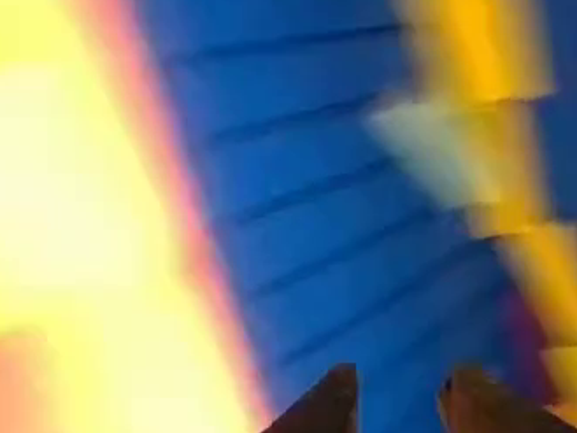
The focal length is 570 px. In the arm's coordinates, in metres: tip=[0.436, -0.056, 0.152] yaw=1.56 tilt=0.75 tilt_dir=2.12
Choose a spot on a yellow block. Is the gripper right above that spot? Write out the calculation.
Yellow block: at (549, 260)
Where the gripper would land: (140, 343)
Gap right in the image ~ 0.230 m
Gap up in the image ~ 0.043 m
Image right, in the arm's axes = (cos(yaw), sin(yaw)) = (cos(1.56), sin(1.56)) = (0.011, 1.000)
Image up, in the arm's axes = (-sin(yaw), cos(yaw)) = (-1.000, 0.011)
Move = gap right * image right + gap up * image up = 0.230 * (0.011, 1.000) + 0.043 * (-1.000, 0.011) = (-0.040, 0.230) m
Target = tip + move = (0.436, -0.056) + (-0.040, 0.230) = (0.396, 0.174) m
Length of the move = sqrt((-0.040)**2 + 0.230**2) = 0.233 m
Lined up (within 0.02 m)? 0.233 >= 0.02, so no
